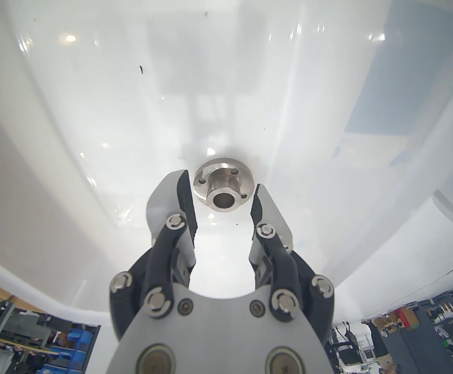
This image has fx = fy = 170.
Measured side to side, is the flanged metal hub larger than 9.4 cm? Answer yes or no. No.
